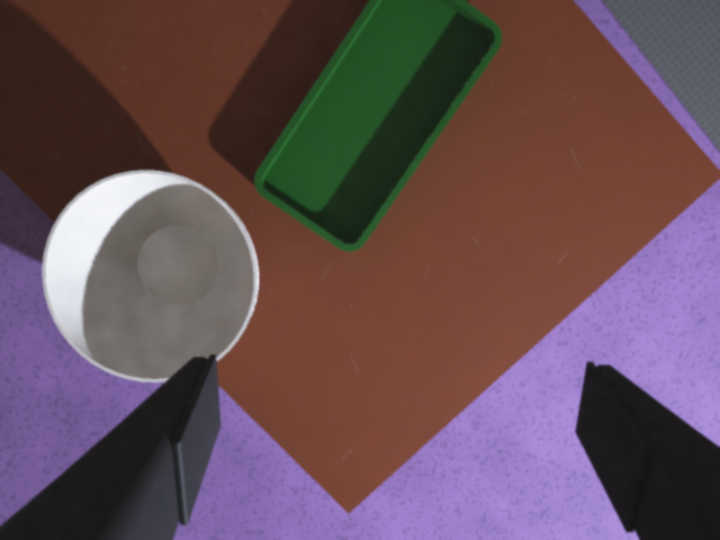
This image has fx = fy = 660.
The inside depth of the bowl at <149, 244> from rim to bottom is 0.059 m.
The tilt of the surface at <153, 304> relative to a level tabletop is 42 deg.
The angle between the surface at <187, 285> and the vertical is 90 deg.
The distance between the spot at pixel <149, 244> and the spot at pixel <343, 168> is 0.132 m.
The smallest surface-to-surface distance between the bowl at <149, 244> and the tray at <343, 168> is 0.024 m.
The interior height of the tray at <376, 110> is 0.013 m.
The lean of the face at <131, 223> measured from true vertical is 42 deg.
